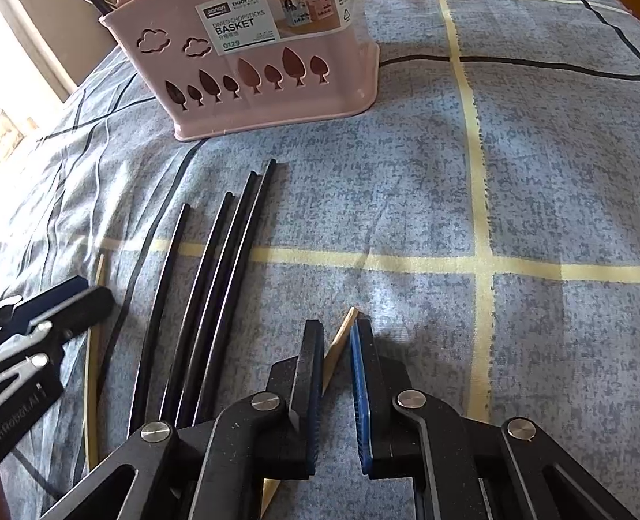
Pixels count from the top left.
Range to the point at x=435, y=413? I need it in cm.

7.4 cm.

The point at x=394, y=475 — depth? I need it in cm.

6.9 cm.

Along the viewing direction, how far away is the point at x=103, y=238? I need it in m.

0.200 m.

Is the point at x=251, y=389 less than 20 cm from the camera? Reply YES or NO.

YES.

